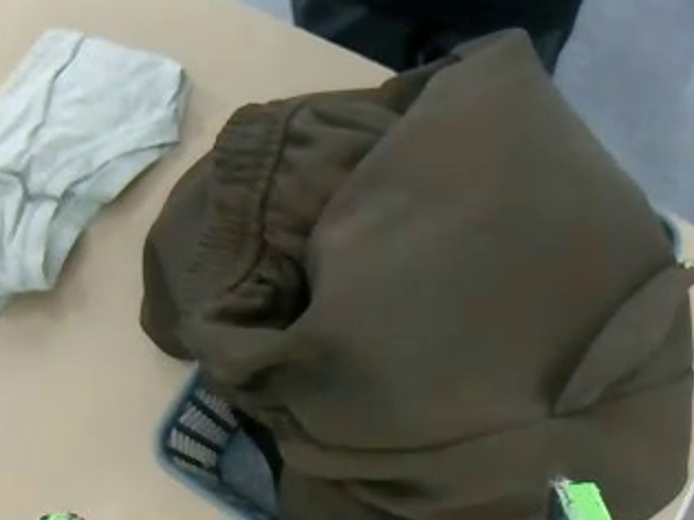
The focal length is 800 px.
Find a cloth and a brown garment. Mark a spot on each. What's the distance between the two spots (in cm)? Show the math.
Cloth: pixel (84, 113), depth ≈ 65.4 cm
Brown garment: pixel (413, 272), depth ≈ 35.5 cm
Gap across the image ≈ 30.3 cm
Depth gap = 65.4 − 35.5 = 29.9 cm
Straight-line distance = √(gap across the image² + depth gap²) = √(30.3² + 29.9²) = 42.6 cm
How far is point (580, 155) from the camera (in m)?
0.400
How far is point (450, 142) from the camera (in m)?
0.378
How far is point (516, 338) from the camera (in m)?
0.373
